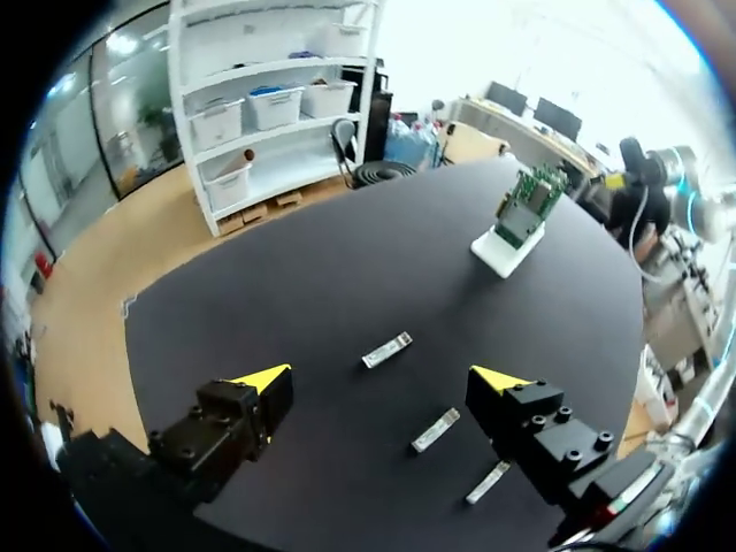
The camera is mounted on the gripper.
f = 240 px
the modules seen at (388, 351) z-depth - 0.249 meters
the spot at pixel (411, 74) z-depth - 1.768 meters
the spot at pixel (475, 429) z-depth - 0.206 meters
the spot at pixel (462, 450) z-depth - 0.192 meters
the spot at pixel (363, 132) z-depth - 1.478 meters
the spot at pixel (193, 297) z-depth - 0.251 meters
